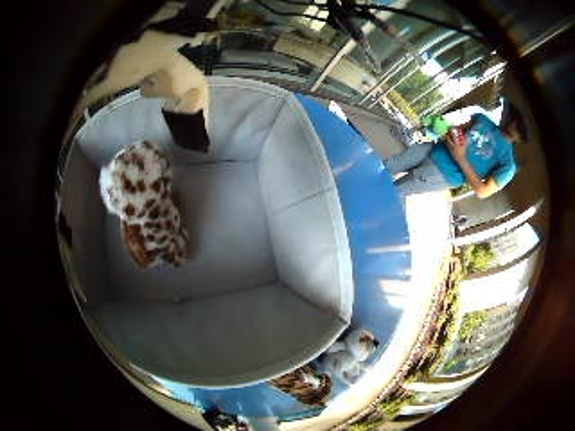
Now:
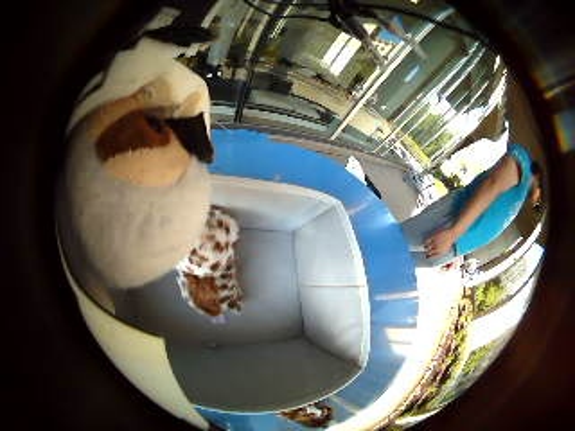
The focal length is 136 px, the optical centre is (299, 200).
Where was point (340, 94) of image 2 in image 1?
[322, 48]
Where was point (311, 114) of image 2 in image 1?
[289, 66]
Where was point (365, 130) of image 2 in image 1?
[349, 82]
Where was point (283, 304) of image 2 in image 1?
[250, 242]
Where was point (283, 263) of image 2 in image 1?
[246, 195]
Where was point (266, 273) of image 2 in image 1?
[228, 208]
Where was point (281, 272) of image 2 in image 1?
[245, 205]
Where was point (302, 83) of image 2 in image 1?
[279, 39]
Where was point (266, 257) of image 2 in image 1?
[227, 190]
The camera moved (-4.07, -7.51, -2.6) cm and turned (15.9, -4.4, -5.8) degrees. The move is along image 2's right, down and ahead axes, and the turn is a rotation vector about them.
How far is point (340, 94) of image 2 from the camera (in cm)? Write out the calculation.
In image 1: (322, 48)
Lens distortion: too large to triangulate
Depth by eye ≈ 222.5 cm
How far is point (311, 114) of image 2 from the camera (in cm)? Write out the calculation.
In image 1: (289, 66)
Lens distortion: too large to triangulate
Depth by eye ≈ 174.1 cm
